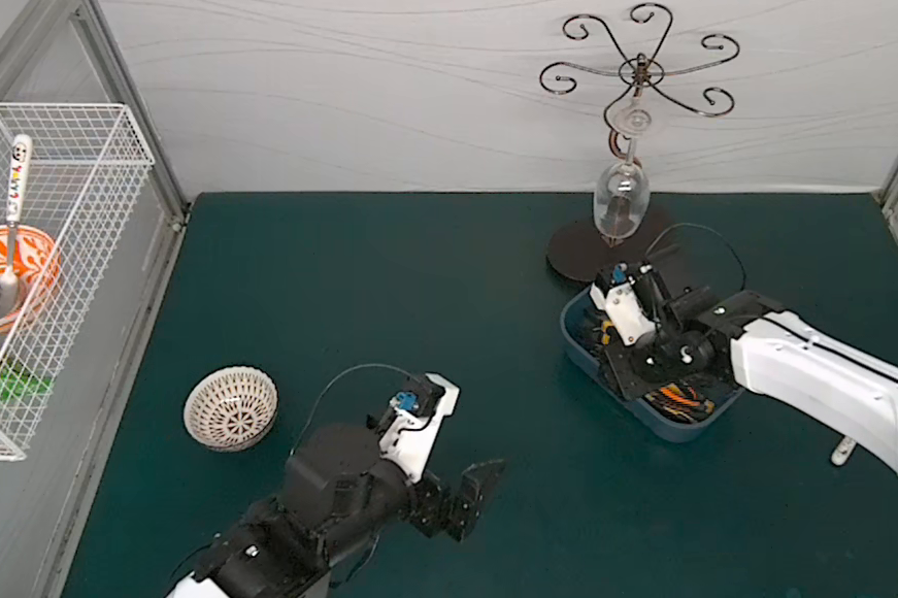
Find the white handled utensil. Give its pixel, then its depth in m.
(11, 283), 0.683 m
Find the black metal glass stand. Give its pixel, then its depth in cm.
(579, 256), 115.2 cm
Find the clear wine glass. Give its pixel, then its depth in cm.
(622, 195), 96.4 cm
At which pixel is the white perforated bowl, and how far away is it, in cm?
(227, 408), 97.4 cm
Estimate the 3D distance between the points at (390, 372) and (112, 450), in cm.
57.3
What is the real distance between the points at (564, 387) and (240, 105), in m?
0.639
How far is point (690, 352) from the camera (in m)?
0.676
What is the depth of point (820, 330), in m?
0.625
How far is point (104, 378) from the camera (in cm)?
106.8
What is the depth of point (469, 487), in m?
0.684
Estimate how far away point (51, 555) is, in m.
0.920
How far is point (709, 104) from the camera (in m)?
0.893
